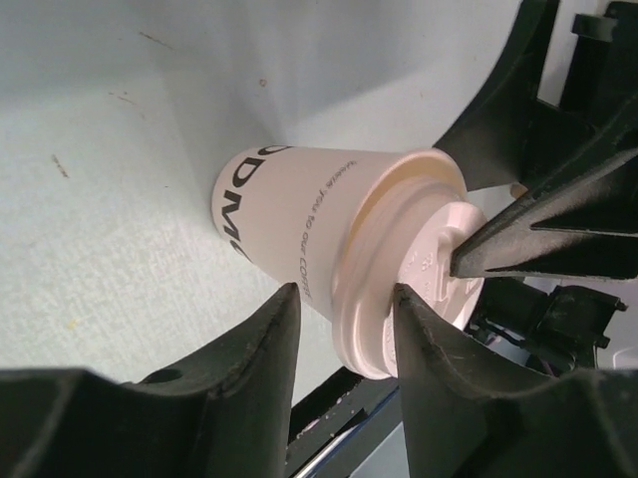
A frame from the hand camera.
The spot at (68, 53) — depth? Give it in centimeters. 17.1 cm
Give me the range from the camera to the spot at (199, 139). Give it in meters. 0.219 m
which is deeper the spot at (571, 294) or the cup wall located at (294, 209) the spot at (571, 294)
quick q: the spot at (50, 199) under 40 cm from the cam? yes
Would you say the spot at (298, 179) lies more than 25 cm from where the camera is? no
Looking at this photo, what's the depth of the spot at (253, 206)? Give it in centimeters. 19.8 cm
